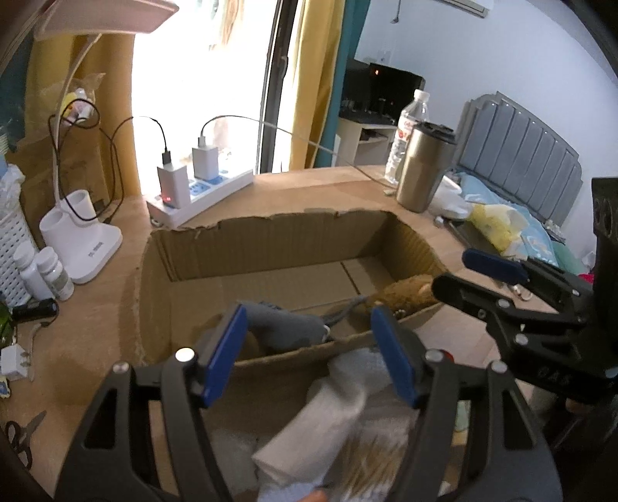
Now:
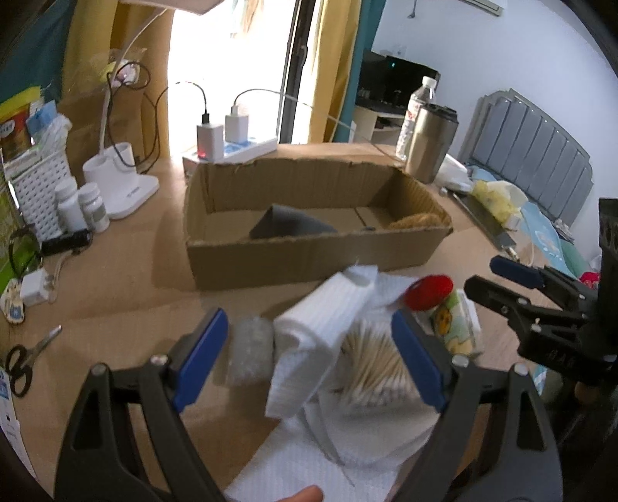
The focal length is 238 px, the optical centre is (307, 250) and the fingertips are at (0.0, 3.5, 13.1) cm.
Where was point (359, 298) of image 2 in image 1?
[346, 426]
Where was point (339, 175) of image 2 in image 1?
[323, 229]
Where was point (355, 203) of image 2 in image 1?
[342, 256]
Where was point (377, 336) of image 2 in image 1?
[367, 442]
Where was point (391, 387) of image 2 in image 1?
[380, 491]
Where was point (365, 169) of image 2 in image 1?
[353, 218]
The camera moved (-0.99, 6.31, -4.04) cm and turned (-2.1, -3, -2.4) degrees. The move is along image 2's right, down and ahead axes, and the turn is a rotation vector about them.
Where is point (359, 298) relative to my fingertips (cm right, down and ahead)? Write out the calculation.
Same point in image 1: (346, 426)
Lens distortion: too large to triangulate
Estimated depth ≈ 14.5 cm
Right of the camera ≈ 3.3 cm
Down from the camera ≈ 3.0 cm
Offset = (right, down, depth) − fingertips = (3.3, 3.0, 14.5) − (0.0, 3.5, 13.1) = (3.3, -0.5, 1.4) cm
Is that point where the fingertips would close? maybe
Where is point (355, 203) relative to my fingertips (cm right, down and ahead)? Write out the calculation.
Same point in image 1: (342, 256)
Lens distortion: small
Without the rotation = (342, 256) rotated by (2.1, 3, 2.4) degrees = (355, 249)
Shift in y = 249 − 203 = 46 px
Pixels from centre = 249 − 250 = -1 px
Depth = (focal length × move down − pixels from centre × move ahead) ÷ shift = (238 × 6.31 − (-1) × (-4.04)) ÷ 46 = (1501.78 − 4.04) ÷ 46 = 1497.74 ÷ 46 = 32.6 cm
Right of the camera ≈ 6.8 cm
Down from the camera ≈ -6.5 cm
Offset = (right, down, depth) − fingertips = (6.8, -6.5, 32.6) − (0.0, 3.5, 13.1) = (6.8, -10.0, 19.5) cm
Is that point where the fingertips would close? no
